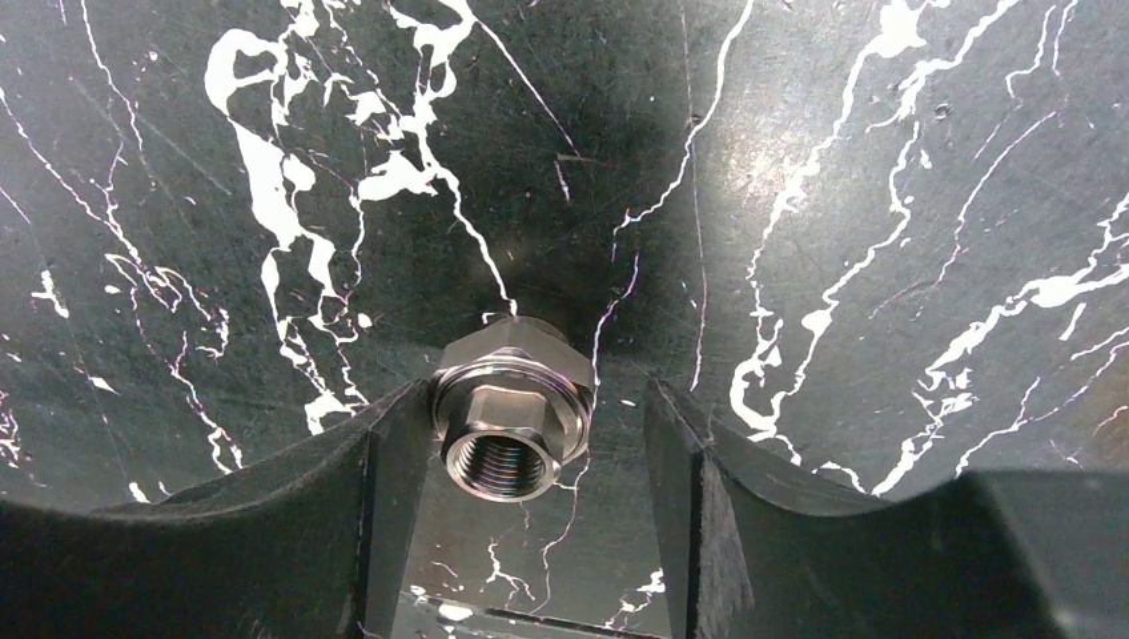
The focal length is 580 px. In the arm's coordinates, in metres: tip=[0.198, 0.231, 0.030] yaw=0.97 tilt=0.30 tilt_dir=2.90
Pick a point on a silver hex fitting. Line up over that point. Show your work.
Silver hex fitting: at (511, 380)
Where the gripper would land: (535, 393)
Error right in the picture ≈ -0.004 m
Error up in the picture ≈ 0.014 m
Picture right, in the arm's axes = (cos(yaw), sin(yaw)) = (cos(0.97), sin(0.97)) = (0.565, 0.825)
Picture up, in the arm's axes = (-sin(yaw), cos(yaw)) = (-0.825, 0.565)
Move = error right × picture right + error up × picture up = -0.004 × (0.565, 0.825) + 0.014 × (-0.825, 0.565) = (-0.014, 0.005) m
Goal = tip + move = (0.198, 0.231) + (-0.014, 0.005) = (0.184, 0.236) m
Distance to move = √((-0.014)² + 0.005²) = 0.015 m
Lined up before the move (within 0.02 m)? 0.015 < 0.02, so yes
